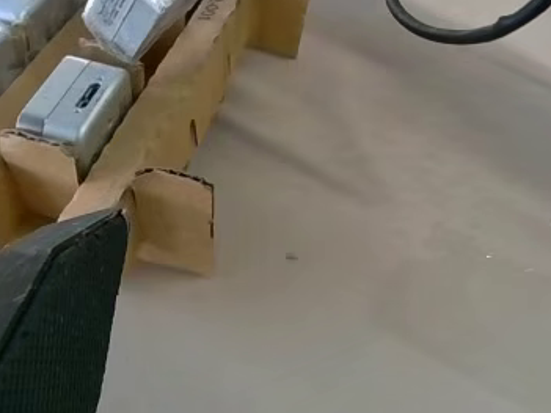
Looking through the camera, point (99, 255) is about 0.09 meters away.
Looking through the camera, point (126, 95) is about 0.21 meters away.
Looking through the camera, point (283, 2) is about 0.28 meters away.
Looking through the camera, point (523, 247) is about 0.23 meters away.
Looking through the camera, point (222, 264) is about 0.21 meters away.
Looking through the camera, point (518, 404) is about 0.19 meters away.
